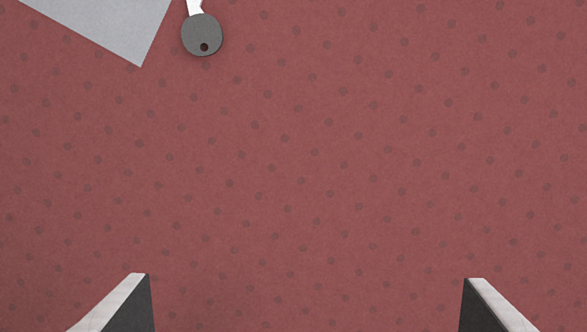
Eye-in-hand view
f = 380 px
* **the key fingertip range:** 141 millimetres.
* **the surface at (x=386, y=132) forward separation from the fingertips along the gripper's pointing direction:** 113 millimetres.
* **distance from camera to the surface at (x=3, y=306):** 211 millimetres.
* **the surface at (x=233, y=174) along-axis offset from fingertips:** 110 millimetres.
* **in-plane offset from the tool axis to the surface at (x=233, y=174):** 37 millimetres left; 5 millimetres up.
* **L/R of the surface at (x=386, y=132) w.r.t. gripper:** Right.
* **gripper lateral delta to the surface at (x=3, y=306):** 166 millimetres left.
